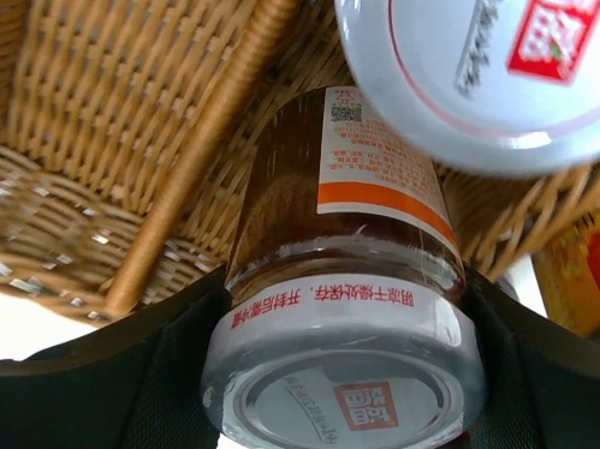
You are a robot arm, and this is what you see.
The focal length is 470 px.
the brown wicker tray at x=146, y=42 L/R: left
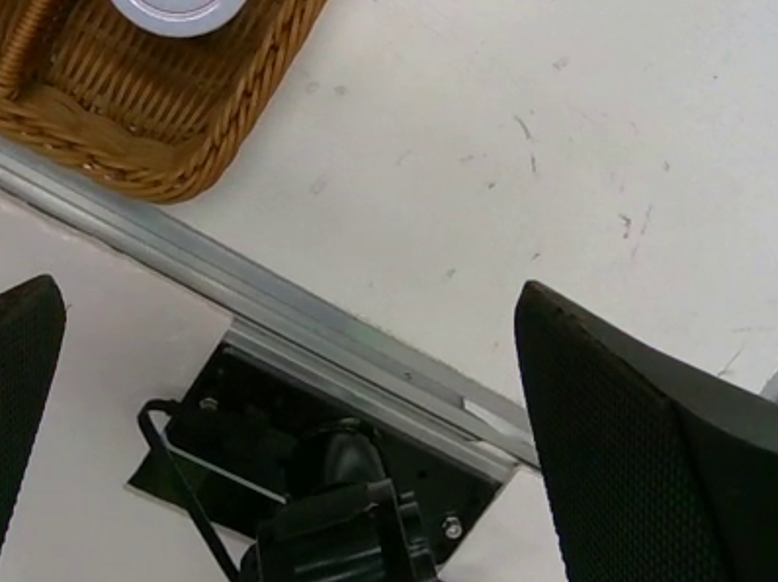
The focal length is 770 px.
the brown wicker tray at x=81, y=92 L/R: left
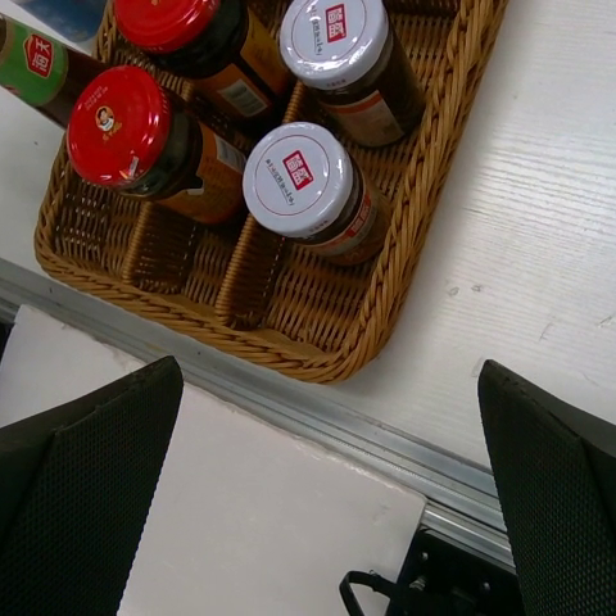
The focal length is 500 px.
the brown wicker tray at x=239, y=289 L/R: left
